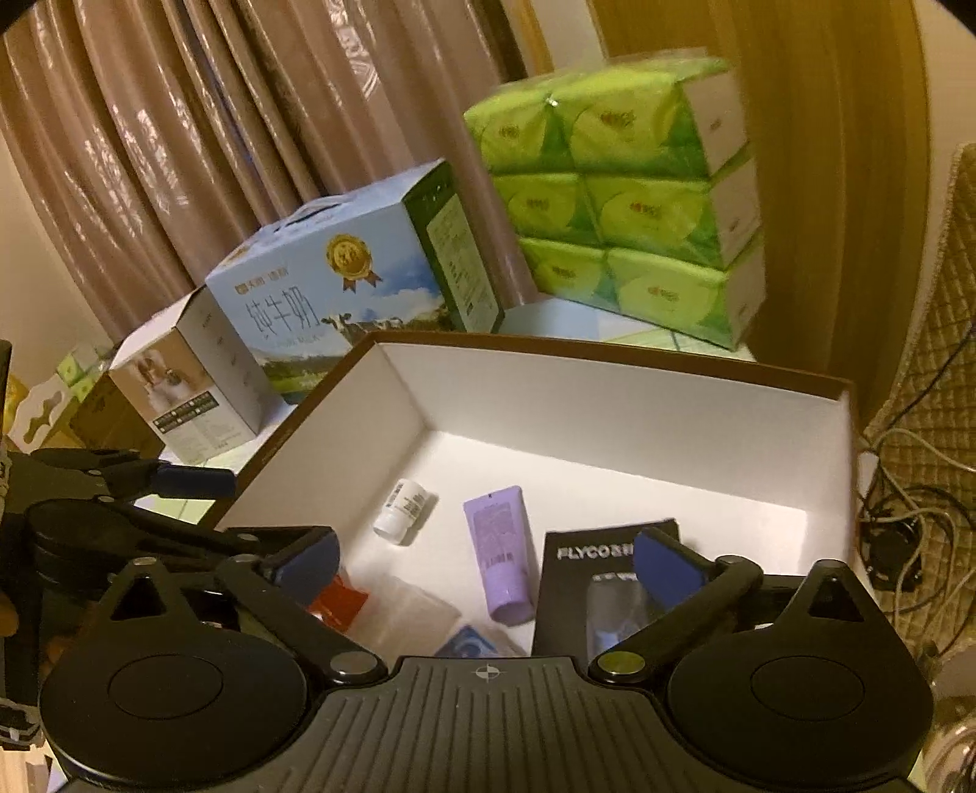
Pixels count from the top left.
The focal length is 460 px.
Need depth of the box at (x=388, y=254) from the camera. [mm] A rough figure will do. Leave out the unit.
365
How far should the jaws open to grab the purple tube at (x=496, y=516), in mm? A rough figure will do. Leave out the unit.
33
how far apart the purple tube at (x=496, y=516) and the box at (x=388, y=254)
[mm] A rough figure will do. Leave out the unit.
233
